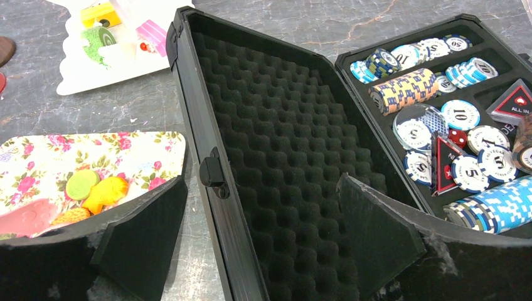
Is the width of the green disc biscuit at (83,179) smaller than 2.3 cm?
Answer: nope
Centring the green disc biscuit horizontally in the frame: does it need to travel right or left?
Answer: right
